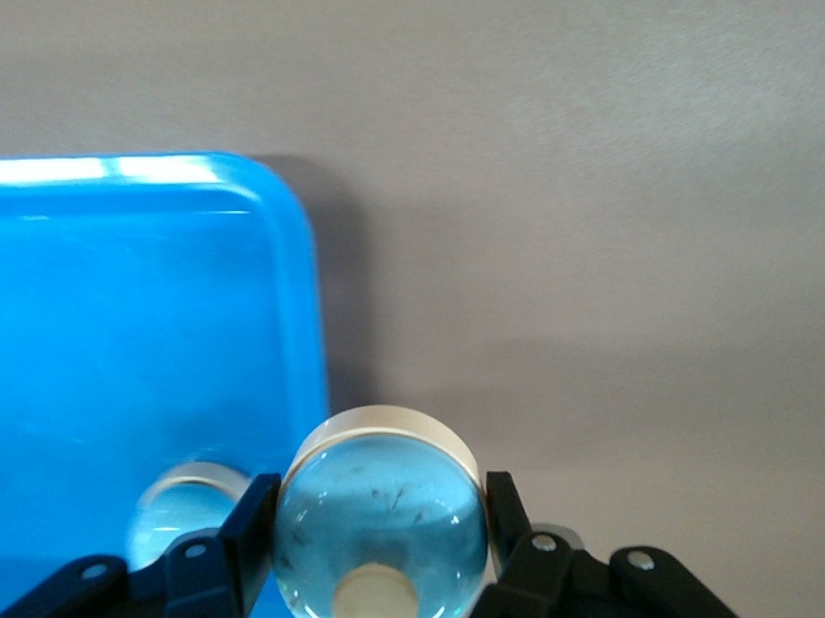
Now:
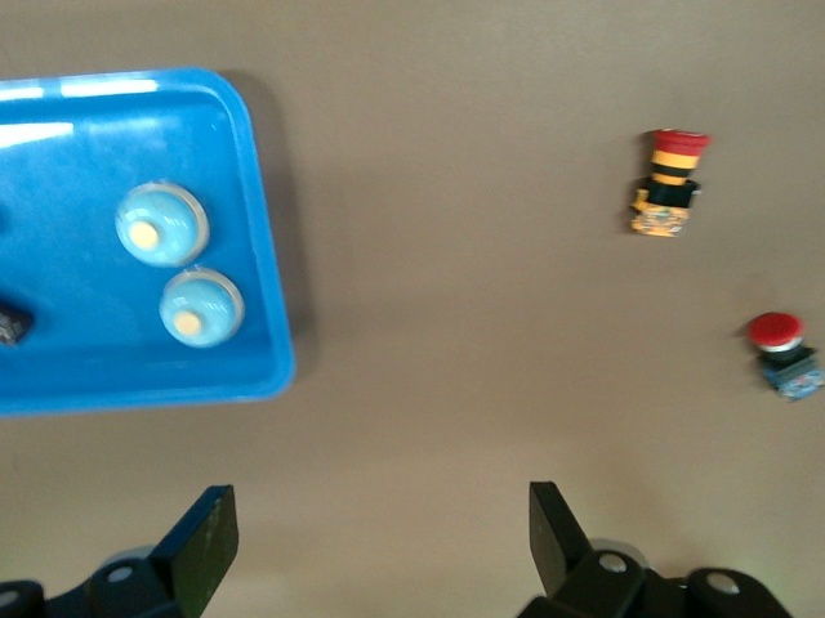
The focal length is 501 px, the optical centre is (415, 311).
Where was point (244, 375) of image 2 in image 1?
out of view
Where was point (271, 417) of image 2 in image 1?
out of view
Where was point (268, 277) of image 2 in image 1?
hidden
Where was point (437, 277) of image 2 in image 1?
[597, 500]
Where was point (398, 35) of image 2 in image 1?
[581, 108]
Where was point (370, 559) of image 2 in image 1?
out of view
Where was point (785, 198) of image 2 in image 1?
out of view
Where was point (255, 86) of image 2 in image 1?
[325, 183]
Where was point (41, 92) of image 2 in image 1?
out of view
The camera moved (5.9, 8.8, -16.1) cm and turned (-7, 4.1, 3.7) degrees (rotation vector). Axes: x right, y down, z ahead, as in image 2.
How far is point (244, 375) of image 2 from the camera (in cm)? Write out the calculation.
In image 1: out of view, so can't triangulate
Depth by eye ≈ 44.1 cm
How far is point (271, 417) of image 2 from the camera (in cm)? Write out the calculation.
In image 1: out of view, so can't triangulate
Depth by eye ≈ 48.1 cm
